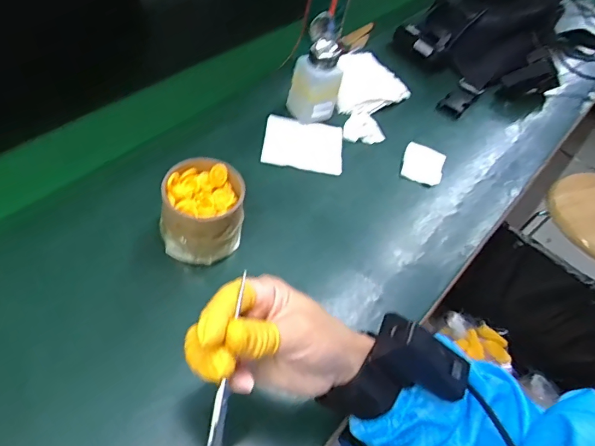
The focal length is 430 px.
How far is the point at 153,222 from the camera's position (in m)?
0.450

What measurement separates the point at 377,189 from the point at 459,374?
0.295 meters

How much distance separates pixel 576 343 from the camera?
0.774 meters

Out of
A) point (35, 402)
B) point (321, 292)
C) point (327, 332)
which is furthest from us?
point (321, 292)

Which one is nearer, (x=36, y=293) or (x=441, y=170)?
(x=36, y=293)

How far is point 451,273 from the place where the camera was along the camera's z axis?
19.42 inches

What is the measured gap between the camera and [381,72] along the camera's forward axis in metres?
0.699

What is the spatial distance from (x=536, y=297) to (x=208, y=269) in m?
0.593

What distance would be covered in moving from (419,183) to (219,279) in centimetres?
29.2

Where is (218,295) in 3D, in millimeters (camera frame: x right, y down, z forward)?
(-49, 44, 259)

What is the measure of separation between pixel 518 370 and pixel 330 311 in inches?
22.06

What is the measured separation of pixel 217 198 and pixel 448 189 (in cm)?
31.1

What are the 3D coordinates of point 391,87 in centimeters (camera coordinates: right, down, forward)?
(13.6, -20.3, 68.7)

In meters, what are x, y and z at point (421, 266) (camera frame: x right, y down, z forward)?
(0.131, 0.047, 0.498)

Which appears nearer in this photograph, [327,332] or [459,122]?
[327,332]

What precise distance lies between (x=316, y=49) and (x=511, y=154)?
0.304 metres

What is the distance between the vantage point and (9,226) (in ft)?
1.351

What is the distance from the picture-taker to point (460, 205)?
1.888ft

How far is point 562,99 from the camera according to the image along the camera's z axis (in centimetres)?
79.6

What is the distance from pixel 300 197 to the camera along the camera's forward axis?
1.726 ft

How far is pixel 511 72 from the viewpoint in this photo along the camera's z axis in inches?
32.13

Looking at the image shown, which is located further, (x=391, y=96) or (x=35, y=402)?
(x=391, y=96)

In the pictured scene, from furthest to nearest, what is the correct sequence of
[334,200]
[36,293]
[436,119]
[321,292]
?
1. [436,119]
2. [334,200]
3. [321,292]
4. [36,293]
